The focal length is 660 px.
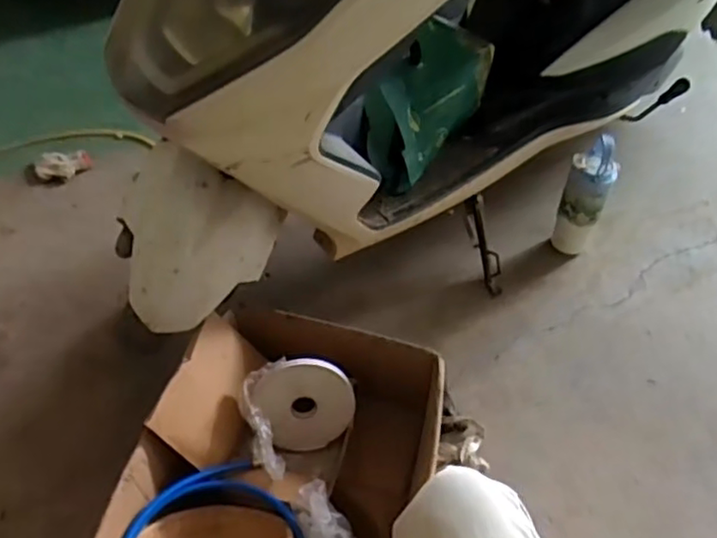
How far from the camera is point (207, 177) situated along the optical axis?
97.4 centimetres

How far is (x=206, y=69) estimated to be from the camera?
2.744 feet

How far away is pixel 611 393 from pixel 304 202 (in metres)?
0.68

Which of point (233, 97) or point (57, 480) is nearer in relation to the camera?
point (233, 97)

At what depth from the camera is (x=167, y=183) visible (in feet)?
3.17

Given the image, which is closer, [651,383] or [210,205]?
[210,205]

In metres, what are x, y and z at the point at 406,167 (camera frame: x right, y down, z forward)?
(0.080, -0.171, 1.121)

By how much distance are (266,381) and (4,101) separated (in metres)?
1.30

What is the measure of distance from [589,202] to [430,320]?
0.40m

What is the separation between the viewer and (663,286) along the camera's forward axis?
140.4cm

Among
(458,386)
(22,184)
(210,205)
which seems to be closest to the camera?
(210,205)

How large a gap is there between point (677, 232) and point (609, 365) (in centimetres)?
48.7

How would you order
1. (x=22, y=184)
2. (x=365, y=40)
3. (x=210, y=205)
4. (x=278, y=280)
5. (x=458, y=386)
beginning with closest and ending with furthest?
(x=365, y=40) → (x=210, y=205) → (x=458, y=386) → (x=278, y=280) → (x=22, y=184)

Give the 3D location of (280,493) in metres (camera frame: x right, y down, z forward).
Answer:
(-0.117, 0.334, 0.985)

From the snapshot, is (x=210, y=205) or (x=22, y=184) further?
(x=22, y=184)

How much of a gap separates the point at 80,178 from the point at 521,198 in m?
1.02

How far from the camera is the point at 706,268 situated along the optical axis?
144.4 centimetres

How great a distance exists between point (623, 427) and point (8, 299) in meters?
1.19

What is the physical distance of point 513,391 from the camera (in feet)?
3.94

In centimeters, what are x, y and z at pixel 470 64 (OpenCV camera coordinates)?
(20.2, -36.8, 119.9)

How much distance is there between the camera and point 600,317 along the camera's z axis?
1.35 meters

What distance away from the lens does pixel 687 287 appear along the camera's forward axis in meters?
1.41

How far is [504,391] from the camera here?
47.38 inches
